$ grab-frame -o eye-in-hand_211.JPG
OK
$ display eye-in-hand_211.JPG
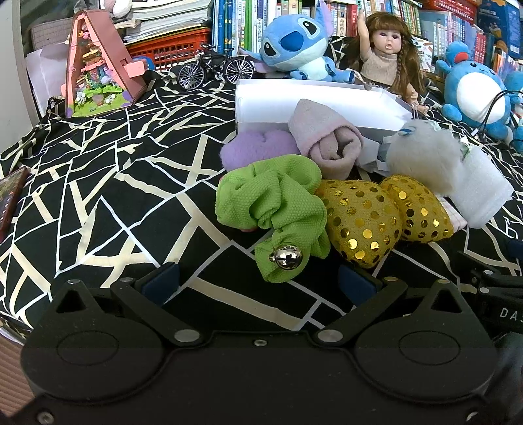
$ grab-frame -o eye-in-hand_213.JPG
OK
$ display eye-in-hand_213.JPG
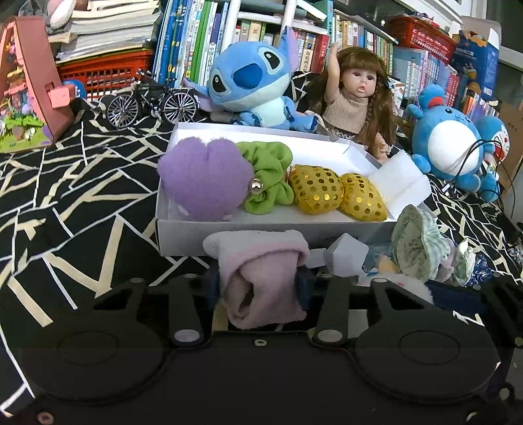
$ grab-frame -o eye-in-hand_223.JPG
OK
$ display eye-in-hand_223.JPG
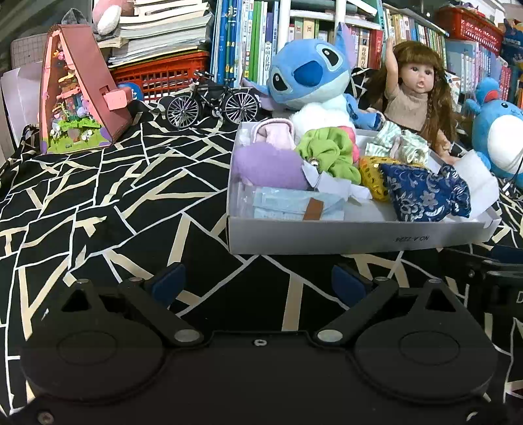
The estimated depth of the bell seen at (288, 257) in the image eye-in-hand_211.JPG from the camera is 4.8 inches.
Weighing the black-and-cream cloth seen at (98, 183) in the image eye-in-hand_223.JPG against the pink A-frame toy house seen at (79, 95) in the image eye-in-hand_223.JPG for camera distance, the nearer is the black-and-cream cloth.
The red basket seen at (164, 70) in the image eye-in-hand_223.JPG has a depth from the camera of 15.9 inches.
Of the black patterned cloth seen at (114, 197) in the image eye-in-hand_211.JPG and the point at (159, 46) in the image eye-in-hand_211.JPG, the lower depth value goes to the black patterned cloth seen at (114, 197) in the image eye-in-hand_211.JPG.
